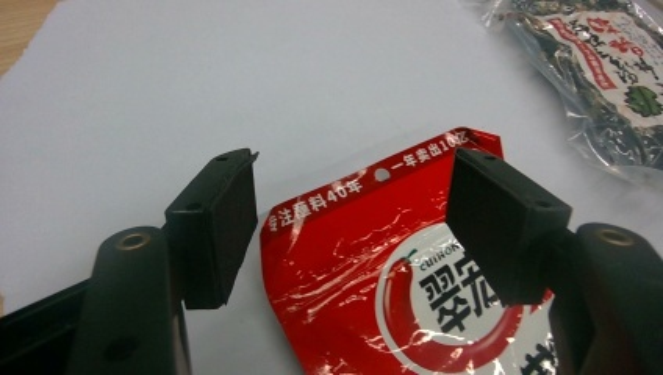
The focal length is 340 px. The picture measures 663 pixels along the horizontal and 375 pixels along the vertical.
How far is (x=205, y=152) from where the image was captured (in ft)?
0.59

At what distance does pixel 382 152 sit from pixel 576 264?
136mm

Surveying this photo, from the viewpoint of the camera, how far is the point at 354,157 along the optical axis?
19.2 centimetres

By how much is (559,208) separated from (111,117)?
203mm

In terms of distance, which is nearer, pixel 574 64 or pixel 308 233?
pixel 308 233

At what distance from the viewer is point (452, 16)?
0.921 feet

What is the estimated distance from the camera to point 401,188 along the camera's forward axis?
0.18 m

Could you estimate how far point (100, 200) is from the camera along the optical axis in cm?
15.7

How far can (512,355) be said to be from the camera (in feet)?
0.48

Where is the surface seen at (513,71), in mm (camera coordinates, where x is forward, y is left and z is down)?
(255, -138, -88)

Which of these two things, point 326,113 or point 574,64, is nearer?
point 326,113

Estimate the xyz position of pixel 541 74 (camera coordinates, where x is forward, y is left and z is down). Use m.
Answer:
(0.258, -0.161, -0.087)

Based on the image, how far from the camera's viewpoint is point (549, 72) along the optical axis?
0.24m

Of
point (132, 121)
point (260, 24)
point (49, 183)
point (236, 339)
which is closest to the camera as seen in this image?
point (236, 339)

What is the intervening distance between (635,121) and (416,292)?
0.20 m

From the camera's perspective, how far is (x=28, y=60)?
19.3cm

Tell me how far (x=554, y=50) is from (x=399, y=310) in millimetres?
225

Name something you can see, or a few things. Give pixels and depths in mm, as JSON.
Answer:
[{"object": "glossy red pouch", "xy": [376, 274], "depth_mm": 153}]
